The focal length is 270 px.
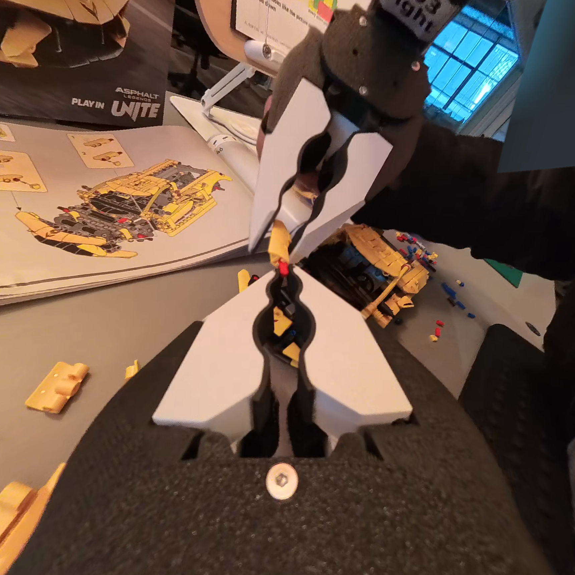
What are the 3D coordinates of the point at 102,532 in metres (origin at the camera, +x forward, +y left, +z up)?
(0.042, 0.030, -0.040)

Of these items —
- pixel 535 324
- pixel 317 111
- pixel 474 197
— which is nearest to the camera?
pixel 317 111

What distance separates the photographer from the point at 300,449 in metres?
0.168

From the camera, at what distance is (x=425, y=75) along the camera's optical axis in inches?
6.73

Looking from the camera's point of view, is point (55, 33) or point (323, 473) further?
point (55, 33)

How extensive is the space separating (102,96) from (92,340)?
0.903 ft

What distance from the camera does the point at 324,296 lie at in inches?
4.29

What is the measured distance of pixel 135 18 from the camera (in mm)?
266

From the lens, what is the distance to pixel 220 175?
0.302 m

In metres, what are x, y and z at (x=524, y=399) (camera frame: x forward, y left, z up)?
(0.294, -0.265, -0.125)

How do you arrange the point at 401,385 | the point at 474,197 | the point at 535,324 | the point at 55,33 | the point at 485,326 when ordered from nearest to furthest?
the point at 401,385
the point at 55,33
the point at 474,197
the point at 485,326
the point at 535,324

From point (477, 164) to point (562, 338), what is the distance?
0.213 meters

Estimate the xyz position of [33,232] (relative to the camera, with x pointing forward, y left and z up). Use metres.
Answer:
(0.183, 0.171, 0.037)

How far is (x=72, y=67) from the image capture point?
0.255 m

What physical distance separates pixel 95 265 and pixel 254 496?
197 millimetres

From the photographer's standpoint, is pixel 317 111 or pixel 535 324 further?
pixel 535 324

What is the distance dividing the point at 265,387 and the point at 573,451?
0.350 m

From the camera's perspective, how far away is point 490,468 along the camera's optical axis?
0.178 ft

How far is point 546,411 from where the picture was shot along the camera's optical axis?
0.957ft

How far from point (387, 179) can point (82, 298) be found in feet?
0.677

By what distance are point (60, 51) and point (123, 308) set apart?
24.7 centimetres

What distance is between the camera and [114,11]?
0.252 m

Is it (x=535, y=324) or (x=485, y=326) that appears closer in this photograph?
(x=485, y=326)
